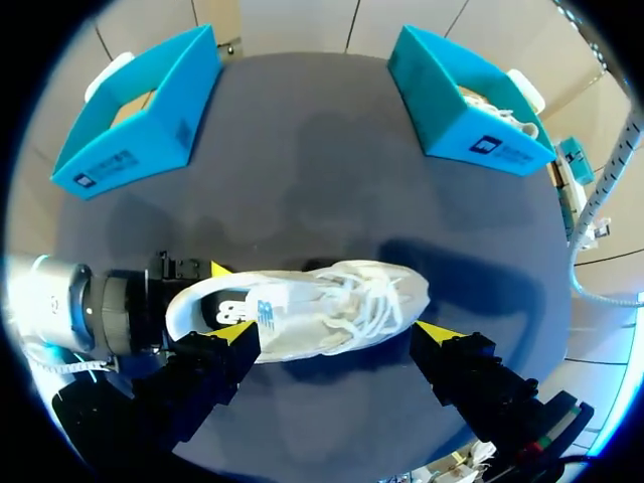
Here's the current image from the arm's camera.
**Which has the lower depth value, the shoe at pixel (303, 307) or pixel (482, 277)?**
shoe at pixel (303, 307)

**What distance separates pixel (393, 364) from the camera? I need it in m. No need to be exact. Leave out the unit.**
0.27

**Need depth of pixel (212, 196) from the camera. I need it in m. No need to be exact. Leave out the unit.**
0.27

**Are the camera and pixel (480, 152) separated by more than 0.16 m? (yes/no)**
yes

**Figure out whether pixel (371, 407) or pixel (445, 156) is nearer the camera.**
pixel (371, 407)

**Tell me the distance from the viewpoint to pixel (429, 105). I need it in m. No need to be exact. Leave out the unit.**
0.28

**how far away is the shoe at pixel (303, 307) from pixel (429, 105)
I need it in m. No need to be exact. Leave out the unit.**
0.37

